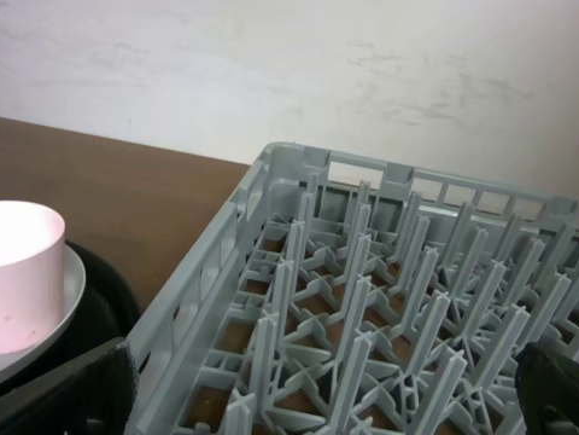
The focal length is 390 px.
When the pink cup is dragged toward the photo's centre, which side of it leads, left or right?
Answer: right
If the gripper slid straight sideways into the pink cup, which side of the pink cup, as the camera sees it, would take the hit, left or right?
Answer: right
